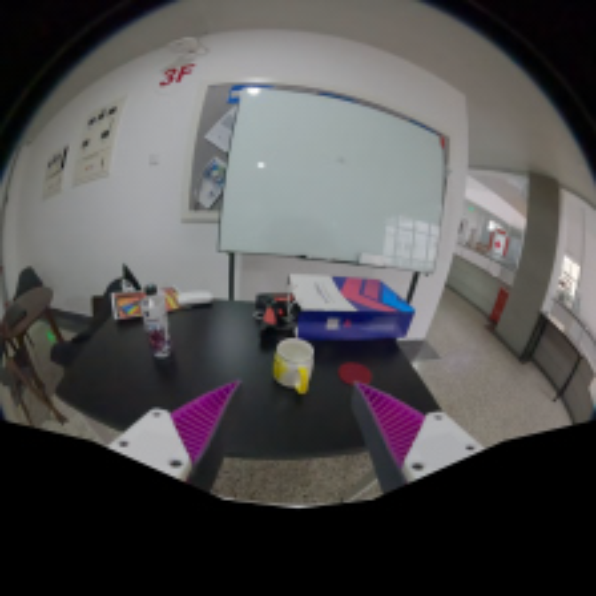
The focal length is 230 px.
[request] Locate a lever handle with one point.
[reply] This photo doesn't show any lever handle.
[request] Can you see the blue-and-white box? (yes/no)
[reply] Yes
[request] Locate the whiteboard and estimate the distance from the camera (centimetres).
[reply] 325,171, 99.5 centimeters
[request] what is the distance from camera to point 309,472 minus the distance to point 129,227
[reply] About -38.4 centimeters
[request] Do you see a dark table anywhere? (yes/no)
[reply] Yes
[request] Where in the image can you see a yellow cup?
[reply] 296,365
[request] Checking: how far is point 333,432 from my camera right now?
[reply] About 40.6 centimeters
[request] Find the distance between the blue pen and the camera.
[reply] No blue pen in view, so I can't say.
